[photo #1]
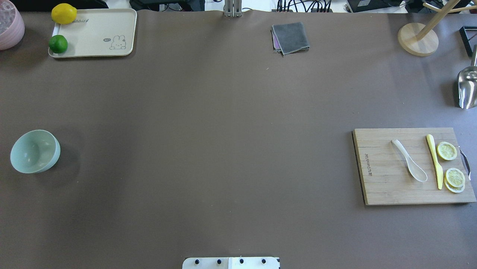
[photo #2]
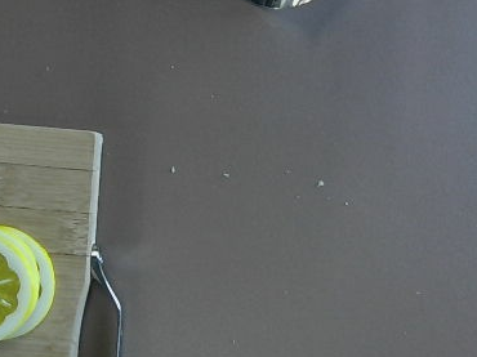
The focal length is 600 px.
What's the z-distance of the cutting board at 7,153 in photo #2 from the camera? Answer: roughly 30.2 centimetres
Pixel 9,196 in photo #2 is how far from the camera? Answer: roughly 30.2 centimetres
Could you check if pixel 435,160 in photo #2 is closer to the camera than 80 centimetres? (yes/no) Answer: yes
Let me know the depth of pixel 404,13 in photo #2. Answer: roughly 32.8 centimetres
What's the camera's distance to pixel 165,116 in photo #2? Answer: roughly 32.2 centimetres
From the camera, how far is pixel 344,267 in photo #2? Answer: roughly 33.2 centimetres
